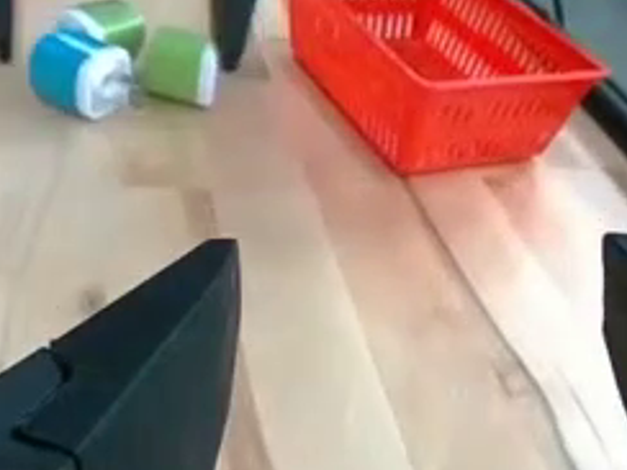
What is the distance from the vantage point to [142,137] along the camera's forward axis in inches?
14.82

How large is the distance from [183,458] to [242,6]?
12.4cm

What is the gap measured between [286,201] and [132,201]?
2.50 inches

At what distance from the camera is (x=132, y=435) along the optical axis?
0.235 feet

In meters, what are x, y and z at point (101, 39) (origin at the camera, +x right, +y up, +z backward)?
(-0.096, 0.089, -0.379)

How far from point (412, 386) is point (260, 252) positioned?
0.08 metres

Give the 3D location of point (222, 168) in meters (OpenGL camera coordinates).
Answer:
(-0.039, 0.030, -0.369)

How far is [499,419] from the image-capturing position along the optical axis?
28.3 cm

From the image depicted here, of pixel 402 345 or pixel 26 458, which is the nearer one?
pixel 26 458

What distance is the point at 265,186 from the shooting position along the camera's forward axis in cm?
36.4

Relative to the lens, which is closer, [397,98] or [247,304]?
[247,304]

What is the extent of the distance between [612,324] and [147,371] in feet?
0.19

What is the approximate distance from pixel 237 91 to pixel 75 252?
0.484 feet

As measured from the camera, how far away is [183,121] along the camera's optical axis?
39.2 centimetres

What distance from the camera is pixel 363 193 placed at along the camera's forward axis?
372 millimetres

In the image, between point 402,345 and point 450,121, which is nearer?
point 402,345

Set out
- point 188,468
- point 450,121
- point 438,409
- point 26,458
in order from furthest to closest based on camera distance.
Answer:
point 450,121 → point 438,409 → point 188,468 → point 26,458

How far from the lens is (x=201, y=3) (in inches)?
19.71

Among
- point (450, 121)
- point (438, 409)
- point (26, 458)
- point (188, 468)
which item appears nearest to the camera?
point (26, 458)

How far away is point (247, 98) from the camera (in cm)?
42.0

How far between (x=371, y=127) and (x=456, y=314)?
0.382ft

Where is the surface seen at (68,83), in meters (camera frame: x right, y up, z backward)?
(-0.107, 0.067, -0.367)

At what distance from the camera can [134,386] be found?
2.82 inches
